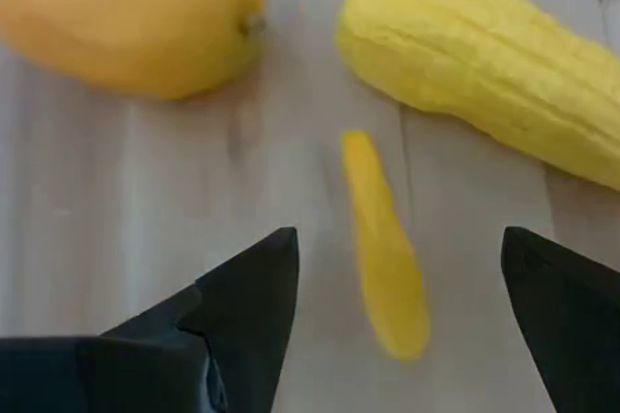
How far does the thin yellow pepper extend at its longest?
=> ~67 millimetres
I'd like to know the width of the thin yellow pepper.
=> ~15 millimetres
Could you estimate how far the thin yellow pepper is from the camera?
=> ~121 millimetres
